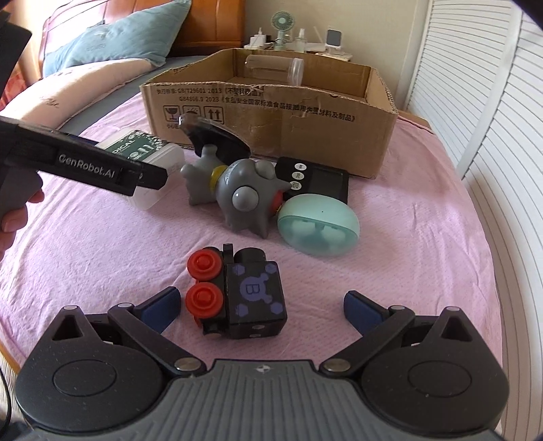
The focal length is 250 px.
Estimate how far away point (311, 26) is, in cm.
90.9
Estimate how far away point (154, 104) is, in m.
0.22
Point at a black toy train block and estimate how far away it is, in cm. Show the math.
Location: (236, 299)
Endpoints: (186, 294), (281, 287)
Apparent span = sqrt((281 - 186)**2 + (294 - 287)**2) = 95 px
True span ~ 4.9 cm
Distance from the camera = focal length * true span / apparent span = 250 * 4.9 / 95 = 12.9 cm
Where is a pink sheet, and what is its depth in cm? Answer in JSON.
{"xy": [87, 250], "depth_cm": 17.0}
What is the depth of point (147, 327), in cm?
7.2
